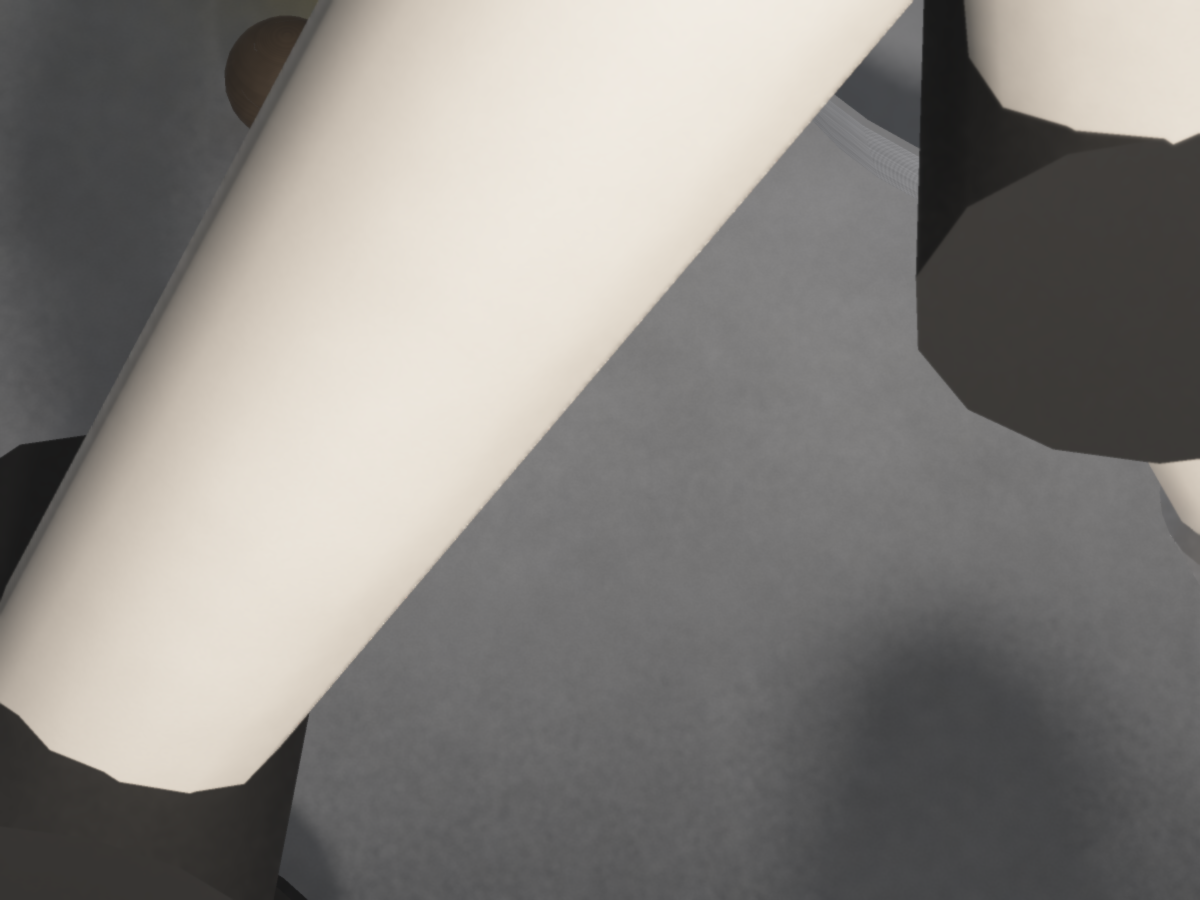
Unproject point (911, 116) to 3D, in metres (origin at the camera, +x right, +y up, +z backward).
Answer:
(0.105, 0.112, -0.776)

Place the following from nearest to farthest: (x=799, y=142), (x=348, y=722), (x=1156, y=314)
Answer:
(x=1156, y=314)
(x=348, y=722)
(x=799, y=142)

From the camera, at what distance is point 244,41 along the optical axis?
0.722m

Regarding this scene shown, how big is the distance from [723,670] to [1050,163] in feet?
1.241

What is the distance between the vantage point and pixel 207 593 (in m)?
0.327

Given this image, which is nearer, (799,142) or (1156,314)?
(1156,314)

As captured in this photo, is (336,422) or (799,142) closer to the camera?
(336,422)

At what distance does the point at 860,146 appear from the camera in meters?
0.743

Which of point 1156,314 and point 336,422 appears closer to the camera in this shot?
point 336,422

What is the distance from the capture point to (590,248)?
255mm

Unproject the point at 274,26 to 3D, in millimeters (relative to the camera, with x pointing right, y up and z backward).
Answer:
(-102, 132, -721)

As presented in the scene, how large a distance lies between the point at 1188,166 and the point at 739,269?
0.450 m

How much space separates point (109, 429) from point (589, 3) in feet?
0.434

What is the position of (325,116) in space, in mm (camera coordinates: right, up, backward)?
(-31, 38, -261)

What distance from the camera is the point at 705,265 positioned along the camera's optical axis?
736 mm

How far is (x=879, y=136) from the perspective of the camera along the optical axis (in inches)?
28.18

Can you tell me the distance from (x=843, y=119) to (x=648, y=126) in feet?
1.644

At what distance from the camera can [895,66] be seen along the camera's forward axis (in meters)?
0.788

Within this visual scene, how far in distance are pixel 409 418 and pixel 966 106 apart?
0.087m

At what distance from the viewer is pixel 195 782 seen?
0.380 meters

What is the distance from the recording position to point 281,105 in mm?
272

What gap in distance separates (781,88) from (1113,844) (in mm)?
444

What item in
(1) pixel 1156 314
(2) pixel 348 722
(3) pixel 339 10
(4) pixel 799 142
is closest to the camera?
(3) pixel 339 10
